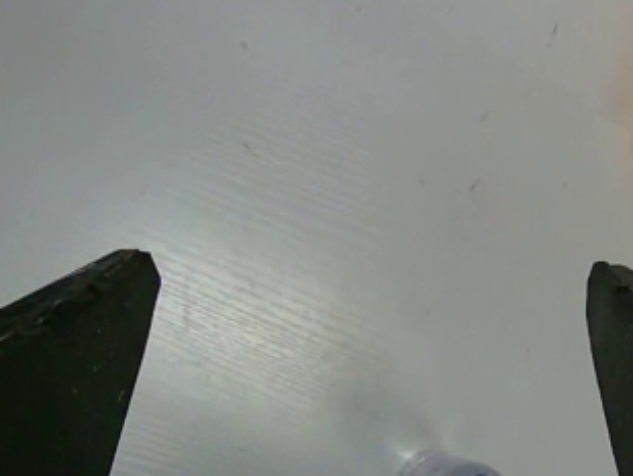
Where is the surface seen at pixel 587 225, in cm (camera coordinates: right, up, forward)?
(14.3, 0.6, 41.2)

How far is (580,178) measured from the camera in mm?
417

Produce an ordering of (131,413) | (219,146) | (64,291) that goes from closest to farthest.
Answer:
(64,291) → (131,413) → (219,146)

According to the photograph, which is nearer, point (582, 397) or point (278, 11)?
point (582, 397)

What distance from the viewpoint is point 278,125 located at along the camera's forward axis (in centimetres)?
41.2

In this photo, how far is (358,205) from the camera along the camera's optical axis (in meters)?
0.41

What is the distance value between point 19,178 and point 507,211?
0.24 meters

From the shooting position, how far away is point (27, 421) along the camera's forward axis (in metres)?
0.11

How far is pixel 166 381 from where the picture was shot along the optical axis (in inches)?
15.11

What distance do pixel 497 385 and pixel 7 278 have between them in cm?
23.8

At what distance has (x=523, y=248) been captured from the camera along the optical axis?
0.41 meters

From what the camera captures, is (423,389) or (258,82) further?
(258,82)

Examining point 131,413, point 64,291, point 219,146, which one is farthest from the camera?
point 219,146

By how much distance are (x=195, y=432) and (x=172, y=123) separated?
15.0 centimetres

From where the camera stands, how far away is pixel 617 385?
0.13 m

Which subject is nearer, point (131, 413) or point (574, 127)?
point (131, 413)

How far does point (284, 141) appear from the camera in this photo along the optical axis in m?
0.41

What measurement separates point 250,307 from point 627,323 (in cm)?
28.5

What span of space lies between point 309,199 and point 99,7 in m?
0.15

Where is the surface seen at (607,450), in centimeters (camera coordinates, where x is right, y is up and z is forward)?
(14.4, -10.5, 38.9)

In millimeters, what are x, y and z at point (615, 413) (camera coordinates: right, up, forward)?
(48, -28, 127)

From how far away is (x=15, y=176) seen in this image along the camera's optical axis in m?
0.40

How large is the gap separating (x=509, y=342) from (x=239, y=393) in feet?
0.44
